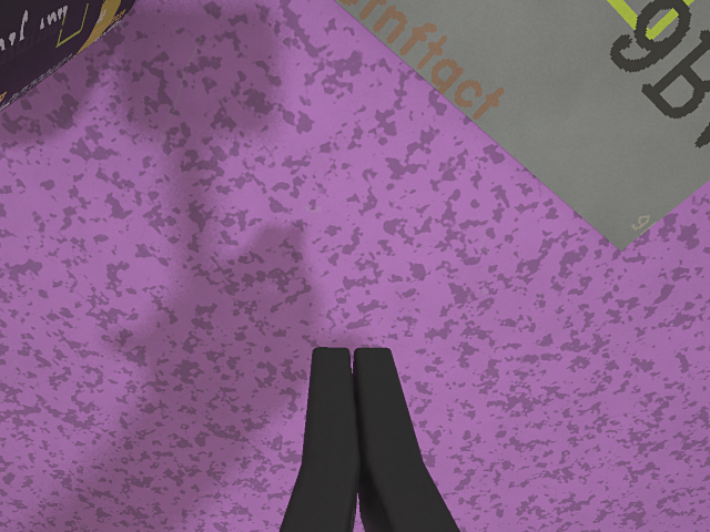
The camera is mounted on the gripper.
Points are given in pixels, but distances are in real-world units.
As the crow flies, the spot at pixel (x=614, y=82) to the spot at pixel (x=276, y=101) is 112 mm.
From the lens, the spot at pixel (x=696, y=224) is about 242 mm away.
From the viewpoint of this photo, the spot at pixel (x=193, y=112) is 206 mm away.
When the spot at pixel (x=276, y=101) and the spot at pixel (x=125, y=429) are compared by distance to the camera, the closer is the spot at pixel (x=276, y=101).
Between the spot at pixel (x=614, y=82) and the spot at pixel (x=192, y=274), the nearer to the camera turns out to be the spot at pixel (x=614, y=82).
distance from the spot at pixel (x=193, y=112) to the spot at pixel (x=551, y=178) is roughly 129 mm
